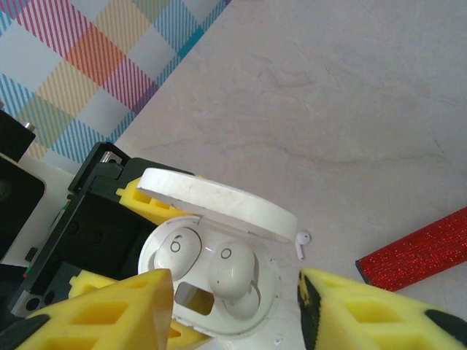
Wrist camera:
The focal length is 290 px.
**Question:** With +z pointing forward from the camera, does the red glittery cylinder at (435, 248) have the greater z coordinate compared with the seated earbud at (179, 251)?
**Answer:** Yes.

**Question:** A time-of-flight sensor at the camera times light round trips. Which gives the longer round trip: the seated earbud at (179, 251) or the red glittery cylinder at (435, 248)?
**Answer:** The red glittery cylinder.

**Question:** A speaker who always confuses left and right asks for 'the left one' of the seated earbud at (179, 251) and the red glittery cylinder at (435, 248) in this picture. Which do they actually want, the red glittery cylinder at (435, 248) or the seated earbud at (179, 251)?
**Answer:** The red glittery cylinder.

